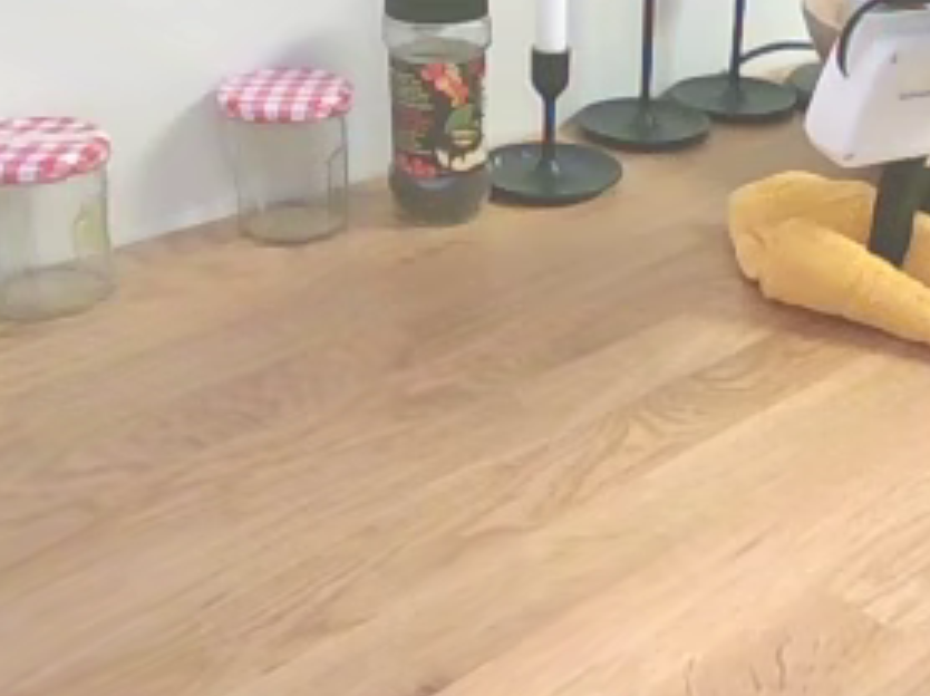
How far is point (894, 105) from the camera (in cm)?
68.1
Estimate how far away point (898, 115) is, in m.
0.69
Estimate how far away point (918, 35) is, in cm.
66.4
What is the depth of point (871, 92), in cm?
66.4
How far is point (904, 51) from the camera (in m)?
0.66
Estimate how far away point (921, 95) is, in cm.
68.9
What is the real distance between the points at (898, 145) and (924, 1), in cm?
7.8
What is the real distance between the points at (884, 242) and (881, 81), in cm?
14.3
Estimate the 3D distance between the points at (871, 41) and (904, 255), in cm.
16.3
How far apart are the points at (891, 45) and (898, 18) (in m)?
0.02
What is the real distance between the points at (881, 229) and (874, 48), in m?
0.15
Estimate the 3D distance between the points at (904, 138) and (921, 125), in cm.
1.2
